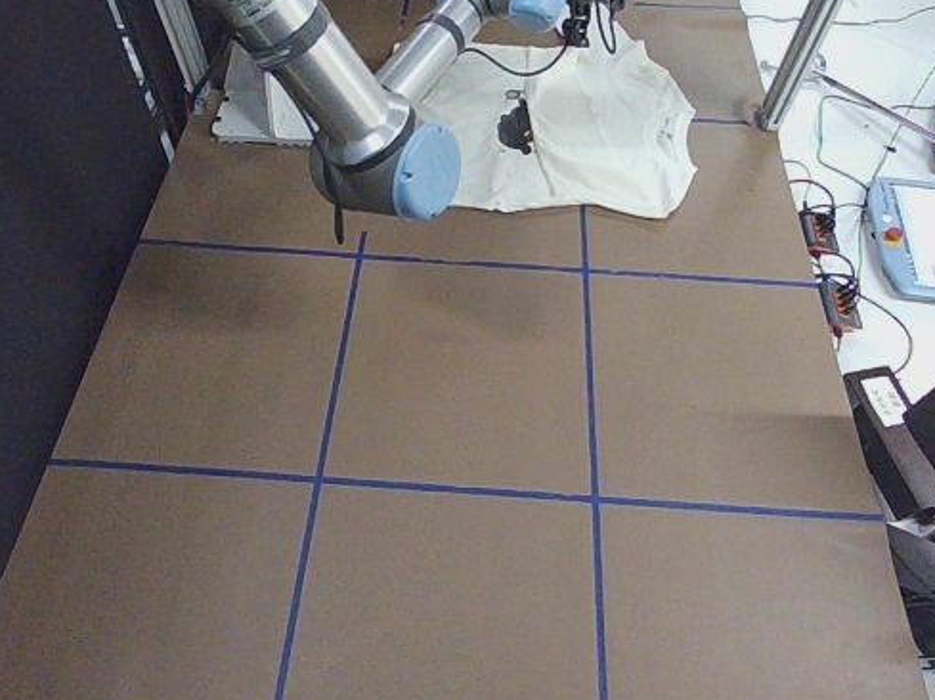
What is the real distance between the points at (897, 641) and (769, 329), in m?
0.466
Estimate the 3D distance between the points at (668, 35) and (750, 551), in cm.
114.9
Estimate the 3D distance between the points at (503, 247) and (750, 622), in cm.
68.0
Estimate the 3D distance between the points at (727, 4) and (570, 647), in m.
1.477
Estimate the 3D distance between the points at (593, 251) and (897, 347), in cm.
57.2
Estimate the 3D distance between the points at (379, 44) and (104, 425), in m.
0.994
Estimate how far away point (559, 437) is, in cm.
106.2
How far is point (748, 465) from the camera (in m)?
1.035
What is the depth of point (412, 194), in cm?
79.6
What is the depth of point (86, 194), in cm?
116.0
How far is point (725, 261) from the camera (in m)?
1.254
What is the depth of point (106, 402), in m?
1.088
